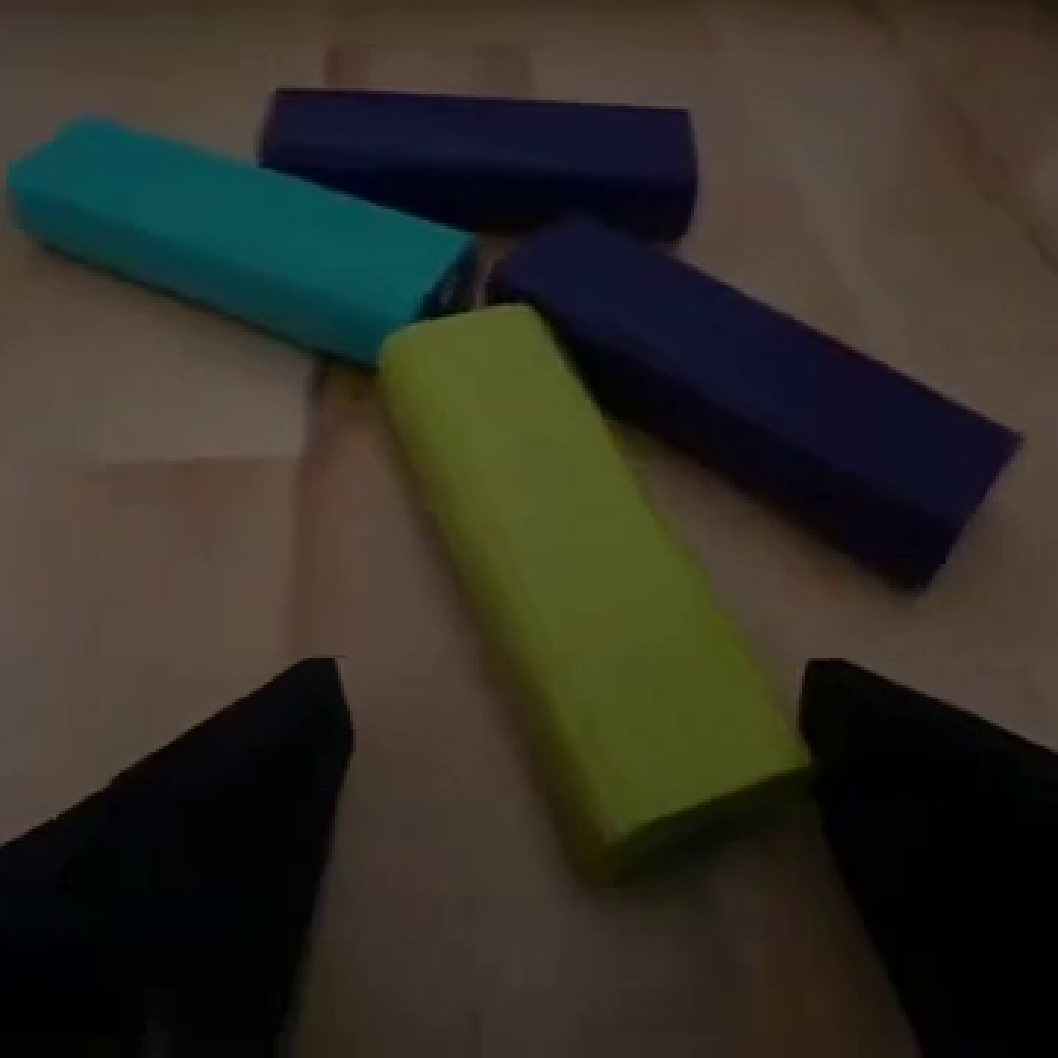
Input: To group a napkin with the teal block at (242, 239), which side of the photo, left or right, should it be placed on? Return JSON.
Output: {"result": "left"}
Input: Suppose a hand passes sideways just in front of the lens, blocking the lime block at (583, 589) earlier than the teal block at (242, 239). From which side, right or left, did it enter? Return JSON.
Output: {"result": "right"}
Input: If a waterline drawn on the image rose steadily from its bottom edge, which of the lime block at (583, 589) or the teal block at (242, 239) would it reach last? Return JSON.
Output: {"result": "the teal block"}
